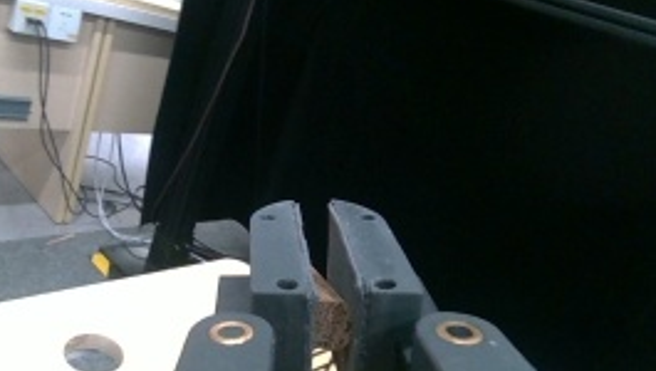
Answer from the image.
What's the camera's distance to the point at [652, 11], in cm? About 101.4 centimeters.
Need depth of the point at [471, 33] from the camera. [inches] 48.0 inches.
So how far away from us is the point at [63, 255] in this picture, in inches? 58.5 inches.
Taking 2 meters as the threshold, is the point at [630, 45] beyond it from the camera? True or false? False.
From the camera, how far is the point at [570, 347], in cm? I'd estimate 111.0 centimeters.
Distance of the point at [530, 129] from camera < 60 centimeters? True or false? False.
